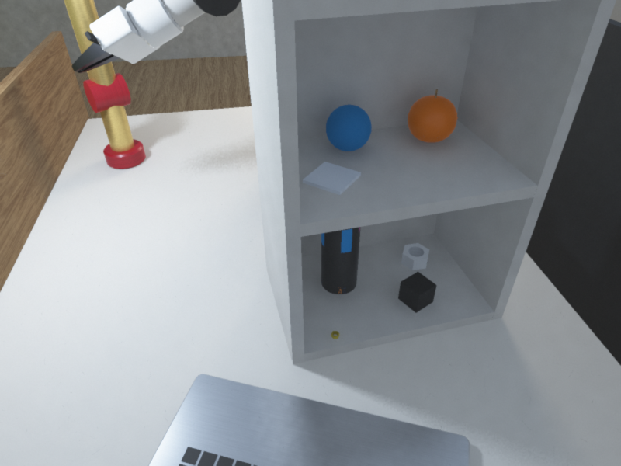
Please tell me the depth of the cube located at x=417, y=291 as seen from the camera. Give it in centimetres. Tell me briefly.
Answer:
About 63.0 centimetres from the camera.
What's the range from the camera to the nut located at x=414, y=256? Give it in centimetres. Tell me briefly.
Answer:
Roughly 70.9 centimetres.
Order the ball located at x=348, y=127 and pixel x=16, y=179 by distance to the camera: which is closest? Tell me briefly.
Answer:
The ball located at x=348, y=127 sits closer.
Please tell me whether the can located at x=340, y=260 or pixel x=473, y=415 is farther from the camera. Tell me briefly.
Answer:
The farther one is the can located at x=340, y=260.
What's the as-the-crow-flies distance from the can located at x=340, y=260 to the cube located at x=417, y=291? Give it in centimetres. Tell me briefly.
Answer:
My estimate is 11.3 centimetres.
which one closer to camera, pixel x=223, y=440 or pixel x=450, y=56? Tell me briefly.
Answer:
It looks like pixel x=223, y=440 is nearer.
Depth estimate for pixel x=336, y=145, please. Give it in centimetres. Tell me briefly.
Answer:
56.8 centimetres, roughly.
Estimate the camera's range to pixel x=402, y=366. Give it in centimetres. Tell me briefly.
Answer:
59.5 centimetres from the camera.
